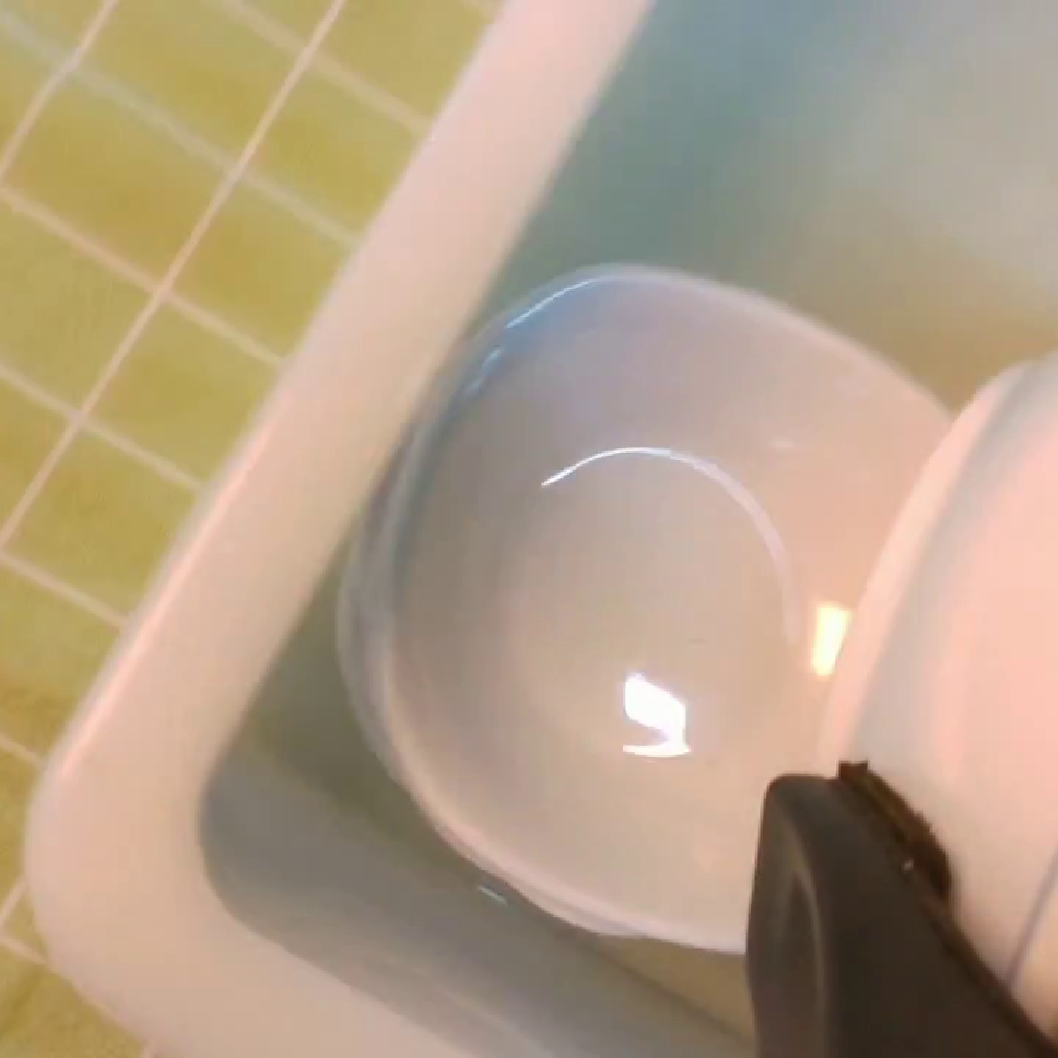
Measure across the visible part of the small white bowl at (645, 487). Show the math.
Physical span: about 12.7 cm
Edge pixels: (498, 873), (727, 288)
Span in the image = sqrt((727 - 498)^2 + (873 - 288)^2) = 628 px
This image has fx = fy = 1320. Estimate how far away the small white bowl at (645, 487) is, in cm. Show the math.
Depth = focal length * physical span / span in the image = 1320 * 12.7 / 628 = 26.7 cm
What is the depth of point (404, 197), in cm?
20.3
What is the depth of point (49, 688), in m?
0.322
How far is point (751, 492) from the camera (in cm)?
28.3
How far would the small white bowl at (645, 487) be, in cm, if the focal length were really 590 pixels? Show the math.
Depth = focal length * physical span / span in the image = 590 * 12.7 / 628 = 11.9 cm
